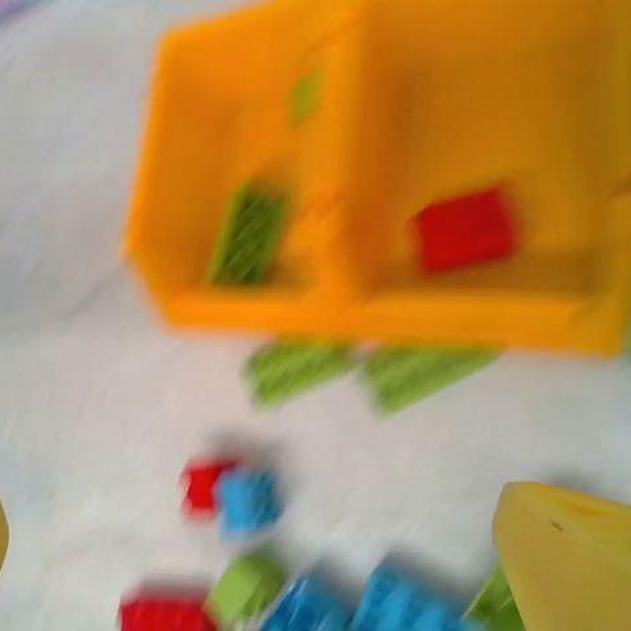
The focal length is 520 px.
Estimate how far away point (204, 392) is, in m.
0.35
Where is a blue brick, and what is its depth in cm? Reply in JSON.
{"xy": [243, 492], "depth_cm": 28.7}
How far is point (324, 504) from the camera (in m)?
0.29
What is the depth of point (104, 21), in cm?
47.4
